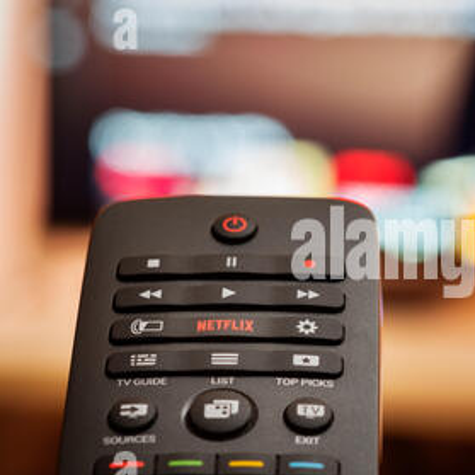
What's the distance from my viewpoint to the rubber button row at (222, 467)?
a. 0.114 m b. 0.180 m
b. 0.180 m
